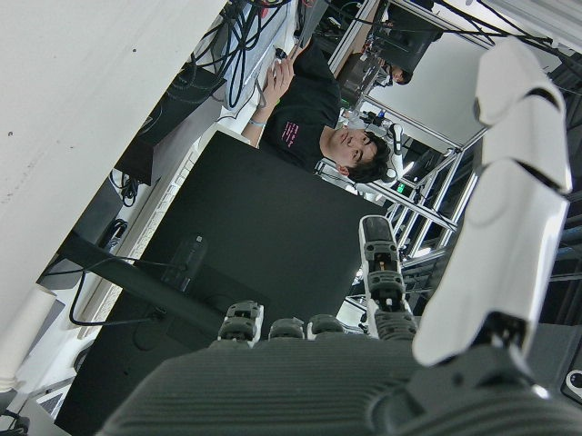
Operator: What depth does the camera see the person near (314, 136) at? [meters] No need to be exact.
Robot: 1.61 m.
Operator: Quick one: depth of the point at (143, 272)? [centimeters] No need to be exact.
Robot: 57 cm.
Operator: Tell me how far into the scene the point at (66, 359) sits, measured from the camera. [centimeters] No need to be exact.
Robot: 86 cm.
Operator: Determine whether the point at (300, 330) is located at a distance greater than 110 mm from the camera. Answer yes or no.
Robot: Yes.
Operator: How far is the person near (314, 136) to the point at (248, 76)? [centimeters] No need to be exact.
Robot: 67 cm.
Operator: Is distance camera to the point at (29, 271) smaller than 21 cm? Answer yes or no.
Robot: No.
